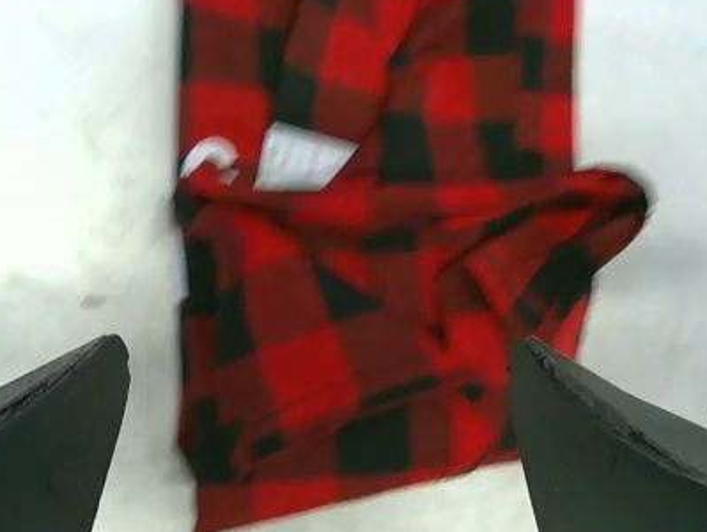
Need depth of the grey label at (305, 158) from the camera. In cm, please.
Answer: Roughly 37.5 cm.
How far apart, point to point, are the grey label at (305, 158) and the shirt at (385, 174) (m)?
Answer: I'd say 0.044 m.
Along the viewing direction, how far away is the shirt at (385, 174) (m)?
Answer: 0.375 m.
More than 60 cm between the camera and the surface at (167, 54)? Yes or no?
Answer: no
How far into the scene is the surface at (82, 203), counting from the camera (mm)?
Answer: 337 mm, roughly.
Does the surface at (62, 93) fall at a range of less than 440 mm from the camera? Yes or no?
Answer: yes
